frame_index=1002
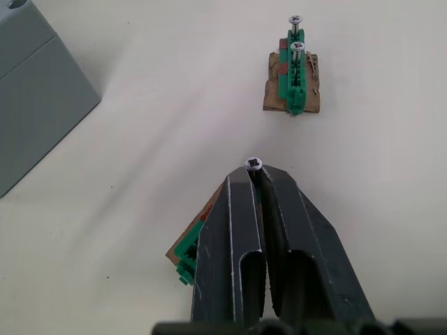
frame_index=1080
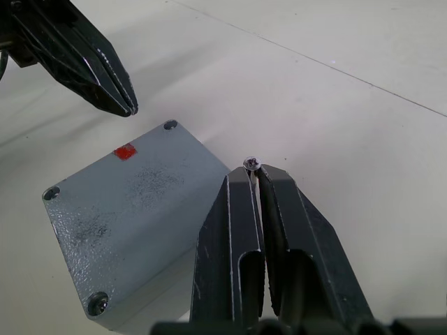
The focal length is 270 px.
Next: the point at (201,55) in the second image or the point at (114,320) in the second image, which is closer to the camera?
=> The point at (114,320) in the second image.
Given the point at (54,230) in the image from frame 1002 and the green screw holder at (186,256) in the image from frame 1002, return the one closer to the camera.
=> The green screw holder at (186,256) in the image from frame 1002.
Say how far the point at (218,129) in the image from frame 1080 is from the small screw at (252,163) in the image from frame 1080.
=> 0.115 meters.
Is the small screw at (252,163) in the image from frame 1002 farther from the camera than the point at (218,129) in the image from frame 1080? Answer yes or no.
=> No.
